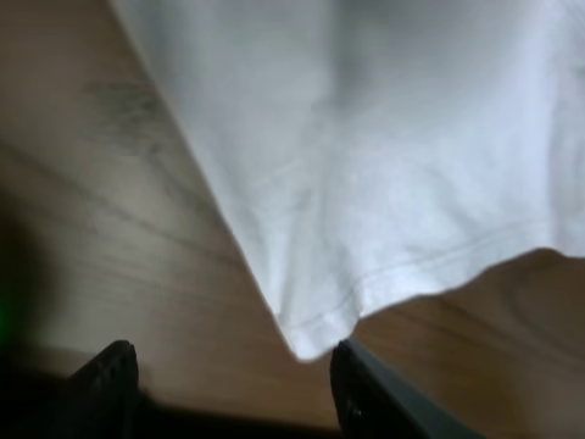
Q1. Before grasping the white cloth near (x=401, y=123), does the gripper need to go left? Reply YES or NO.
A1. NO

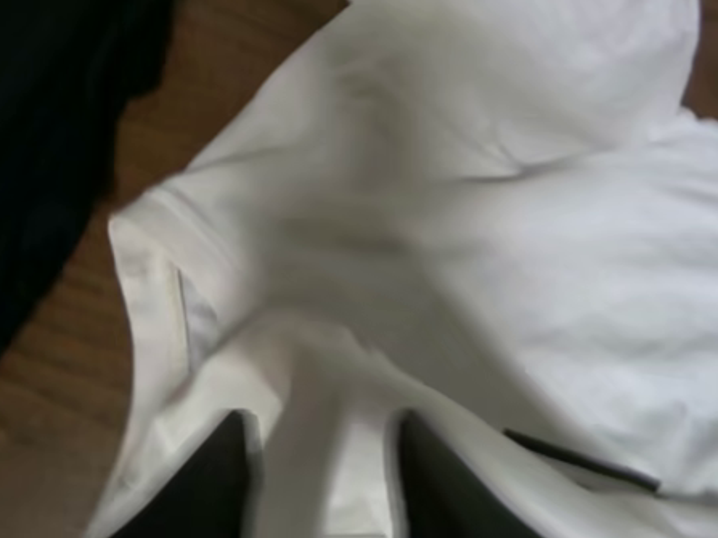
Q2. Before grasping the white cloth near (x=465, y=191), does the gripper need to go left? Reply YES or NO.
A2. NO

